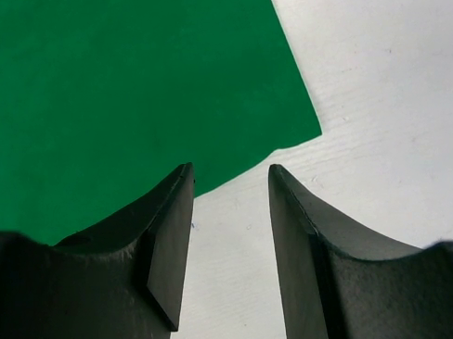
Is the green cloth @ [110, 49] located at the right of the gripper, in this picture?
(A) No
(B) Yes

(A)

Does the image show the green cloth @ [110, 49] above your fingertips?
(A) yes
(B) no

(A)

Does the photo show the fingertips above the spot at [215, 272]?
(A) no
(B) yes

(B)

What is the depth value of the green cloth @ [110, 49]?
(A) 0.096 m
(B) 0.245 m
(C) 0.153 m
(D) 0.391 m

(B)

